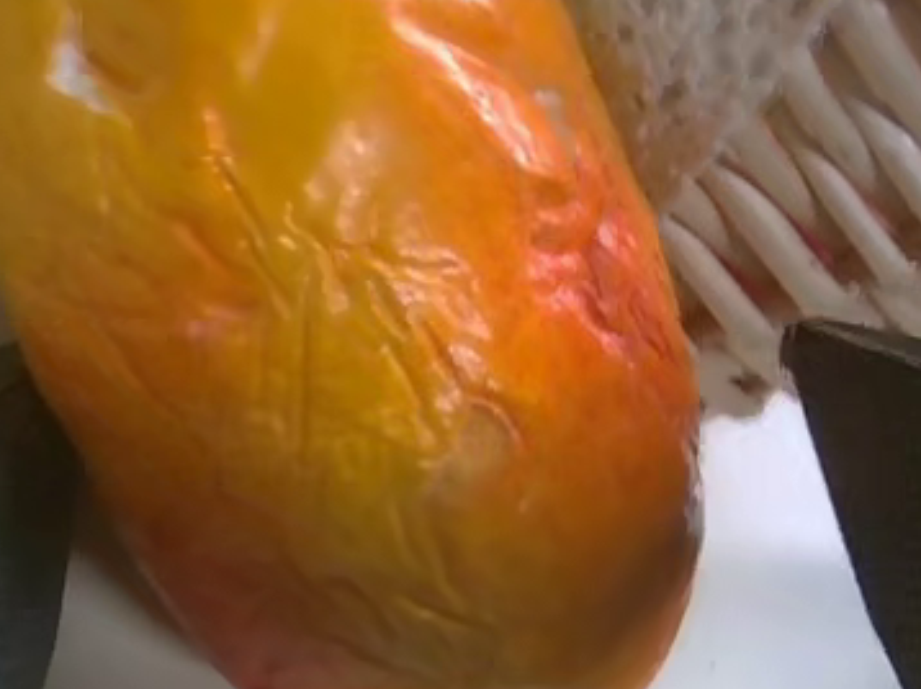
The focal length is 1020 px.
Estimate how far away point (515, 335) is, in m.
0.068
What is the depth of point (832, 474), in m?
0.086
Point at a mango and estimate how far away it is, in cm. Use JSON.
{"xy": [304, 201], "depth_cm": 6.3}
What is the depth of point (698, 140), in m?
0.098
